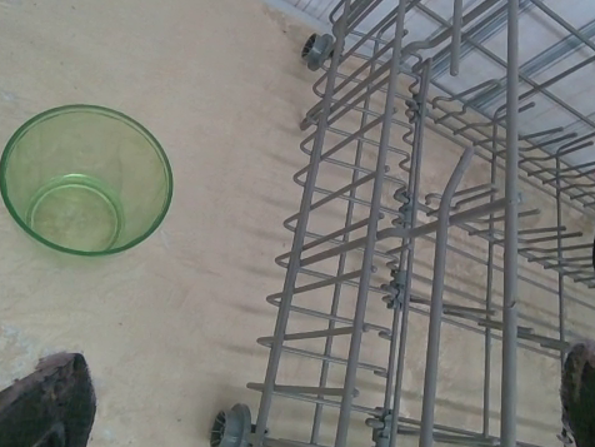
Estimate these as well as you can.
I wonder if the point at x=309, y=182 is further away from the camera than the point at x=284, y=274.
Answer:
No.
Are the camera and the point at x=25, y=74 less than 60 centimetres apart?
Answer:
Yes.
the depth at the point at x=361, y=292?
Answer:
24.0 centimetres.
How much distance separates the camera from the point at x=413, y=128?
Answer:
50.2 centimetres.
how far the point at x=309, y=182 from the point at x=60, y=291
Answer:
17.7 centimetres.
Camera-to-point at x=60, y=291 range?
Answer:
32.0 centimetres.
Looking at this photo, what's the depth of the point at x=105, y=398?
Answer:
31.6 centimetres.
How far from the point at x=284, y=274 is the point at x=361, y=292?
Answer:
16.5 centimetres.
